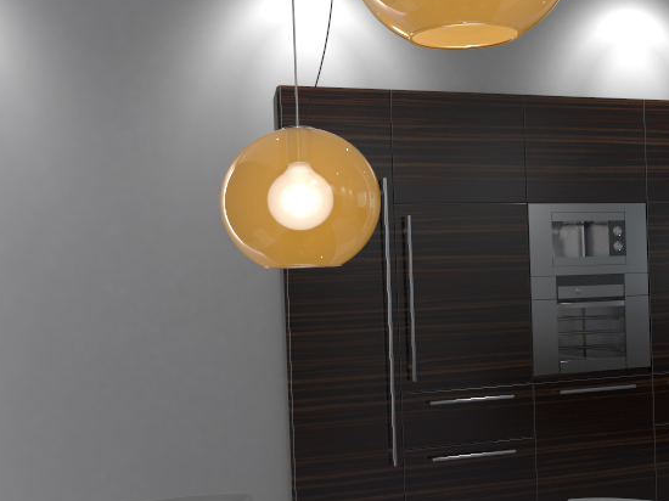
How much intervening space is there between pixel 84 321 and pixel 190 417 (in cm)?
70

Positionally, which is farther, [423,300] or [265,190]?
[423,300]

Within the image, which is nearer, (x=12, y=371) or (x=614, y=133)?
(x=12, y=371)

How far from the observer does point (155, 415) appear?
17.3 feet

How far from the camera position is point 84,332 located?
5.16 meters

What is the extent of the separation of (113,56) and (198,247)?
100 cm

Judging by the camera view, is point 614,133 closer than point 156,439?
No

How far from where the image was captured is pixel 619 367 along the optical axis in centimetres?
611

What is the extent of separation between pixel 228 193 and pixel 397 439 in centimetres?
352

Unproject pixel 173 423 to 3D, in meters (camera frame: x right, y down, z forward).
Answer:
(-0.79, 0.85, 5.29)

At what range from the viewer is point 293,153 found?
2279 mm

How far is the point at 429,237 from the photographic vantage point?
5739mm

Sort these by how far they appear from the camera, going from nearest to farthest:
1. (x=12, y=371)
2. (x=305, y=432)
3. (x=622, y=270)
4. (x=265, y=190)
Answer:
(x=265, y=190) < (x=12, y=371) < (x=305, y=432) < (x=622, y=270)

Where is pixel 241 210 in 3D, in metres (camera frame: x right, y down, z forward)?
(-0.20, -0.08, 2.30)

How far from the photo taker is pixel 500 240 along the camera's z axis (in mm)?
5883

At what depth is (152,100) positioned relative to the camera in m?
5.33

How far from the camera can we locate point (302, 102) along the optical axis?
5.53m

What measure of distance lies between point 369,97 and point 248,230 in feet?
11.3

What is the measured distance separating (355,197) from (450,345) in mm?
3562

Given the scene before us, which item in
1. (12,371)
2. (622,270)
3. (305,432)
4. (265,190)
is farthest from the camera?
(622,270)

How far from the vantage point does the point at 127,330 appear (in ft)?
17.2

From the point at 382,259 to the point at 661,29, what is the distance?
2282mm

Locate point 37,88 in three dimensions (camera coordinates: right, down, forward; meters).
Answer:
(-1.39, -0.75, 5.15)
